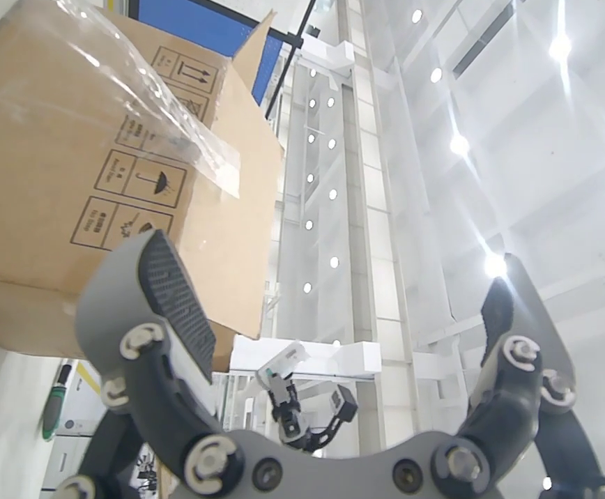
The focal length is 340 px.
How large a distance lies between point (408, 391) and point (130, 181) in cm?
783.6

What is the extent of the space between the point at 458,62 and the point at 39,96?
8.784 metres

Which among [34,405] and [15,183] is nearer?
[15,183]

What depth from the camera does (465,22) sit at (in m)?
6.896

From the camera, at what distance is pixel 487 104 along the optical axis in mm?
6181

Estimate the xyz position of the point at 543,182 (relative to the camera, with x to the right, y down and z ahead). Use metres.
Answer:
(3.886, -1.087, 4.945)

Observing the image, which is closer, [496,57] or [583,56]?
[583,56]

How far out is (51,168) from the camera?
21.4 cm

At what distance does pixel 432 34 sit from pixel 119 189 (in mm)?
9828

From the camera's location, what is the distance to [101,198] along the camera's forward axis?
0.218 meters

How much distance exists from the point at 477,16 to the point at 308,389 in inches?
373.09

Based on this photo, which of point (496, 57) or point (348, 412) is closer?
point (348, 412)

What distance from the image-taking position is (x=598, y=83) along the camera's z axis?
13.803 feet

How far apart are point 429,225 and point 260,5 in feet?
20.339

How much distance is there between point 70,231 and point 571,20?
286.83 inches

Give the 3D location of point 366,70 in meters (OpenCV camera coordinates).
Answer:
(1.915, -5.432, 9.751)

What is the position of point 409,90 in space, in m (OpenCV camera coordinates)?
(2.827, -4.241, 8.460)

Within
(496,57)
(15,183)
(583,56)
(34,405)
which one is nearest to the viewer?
(15,183)

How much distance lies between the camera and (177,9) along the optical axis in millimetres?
2102

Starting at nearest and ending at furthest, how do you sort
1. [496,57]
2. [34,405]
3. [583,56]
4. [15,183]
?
1. [15,183]
2. [34,405]
3. [583,56]
4. [496,57]

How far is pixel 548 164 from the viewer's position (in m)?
4.869

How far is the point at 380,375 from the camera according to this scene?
22.805ft

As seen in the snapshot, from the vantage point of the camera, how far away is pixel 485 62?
633.0 centimetres
